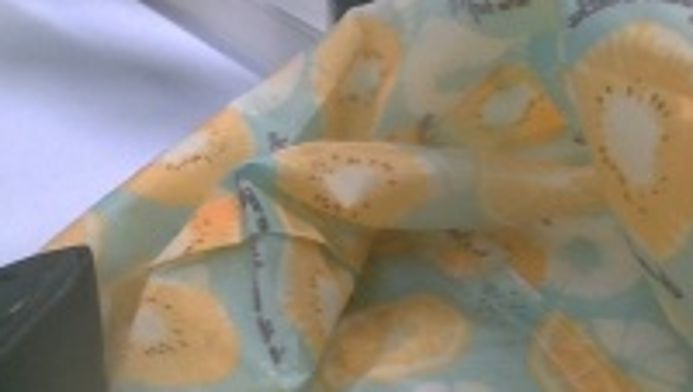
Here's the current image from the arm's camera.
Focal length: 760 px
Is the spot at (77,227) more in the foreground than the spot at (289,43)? Yes
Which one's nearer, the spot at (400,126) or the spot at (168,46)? spot at (400,126)
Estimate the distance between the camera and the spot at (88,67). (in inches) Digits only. 16.9
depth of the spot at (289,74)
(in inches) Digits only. 10.2
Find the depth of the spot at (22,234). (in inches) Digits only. 12.4
